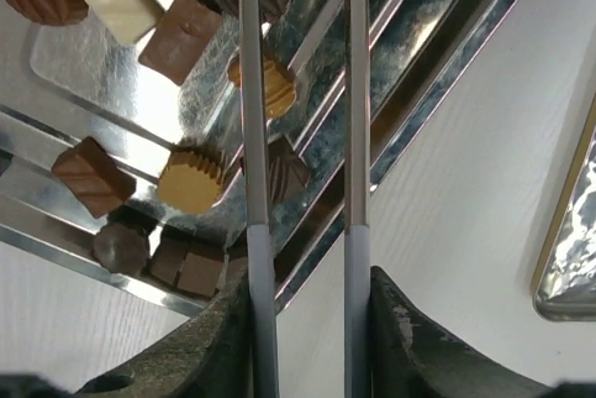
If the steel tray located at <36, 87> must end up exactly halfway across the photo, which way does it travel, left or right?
Right
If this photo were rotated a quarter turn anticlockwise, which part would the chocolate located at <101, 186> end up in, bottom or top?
Bottom
